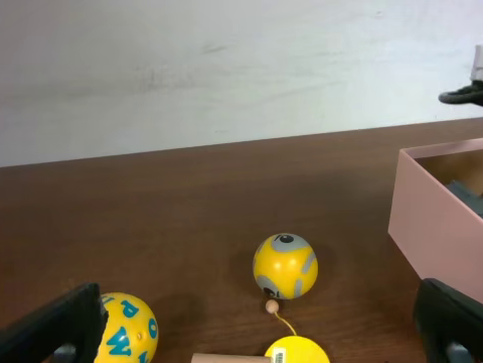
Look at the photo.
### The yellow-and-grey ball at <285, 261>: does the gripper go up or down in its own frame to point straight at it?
Down

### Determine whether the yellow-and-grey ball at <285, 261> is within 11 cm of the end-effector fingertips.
No

